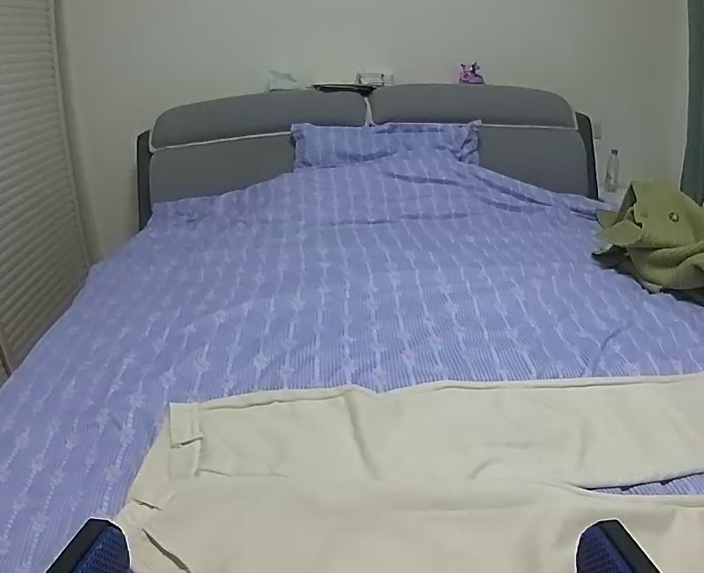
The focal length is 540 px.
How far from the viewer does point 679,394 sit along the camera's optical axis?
2.498 feet

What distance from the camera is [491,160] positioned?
201.2 cm

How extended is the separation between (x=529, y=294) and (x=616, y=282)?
10.23 inches

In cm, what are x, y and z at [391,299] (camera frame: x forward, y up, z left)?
(110.0, -2.5, -8.0)

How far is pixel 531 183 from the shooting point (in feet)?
6.69

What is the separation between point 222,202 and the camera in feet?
6.08

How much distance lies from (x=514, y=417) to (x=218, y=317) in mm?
612

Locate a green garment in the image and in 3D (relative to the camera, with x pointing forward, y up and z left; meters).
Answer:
(681,247), at (1.132, 0.121, -0.783)

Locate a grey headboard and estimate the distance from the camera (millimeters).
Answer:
(261, 132), 2066 millimeters

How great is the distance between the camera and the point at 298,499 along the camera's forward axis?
59.4 centimetres

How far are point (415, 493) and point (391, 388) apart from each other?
0.24 m

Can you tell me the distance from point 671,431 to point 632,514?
0.701 ft

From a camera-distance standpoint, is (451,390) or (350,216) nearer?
(451,390)

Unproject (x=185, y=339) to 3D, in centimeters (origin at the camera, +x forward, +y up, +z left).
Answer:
(98.9, -9.4, 31.3)

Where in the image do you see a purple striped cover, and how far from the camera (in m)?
(359, 264), 1.285 m

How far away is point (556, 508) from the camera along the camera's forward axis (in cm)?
54.3

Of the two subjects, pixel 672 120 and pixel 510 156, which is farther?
pixel 672 120

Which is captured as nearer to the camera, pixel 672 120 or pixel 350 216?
pixel 350 216

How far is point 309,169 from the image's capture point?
184.0cm

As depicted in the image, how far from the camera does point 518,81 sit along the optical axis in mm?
2265
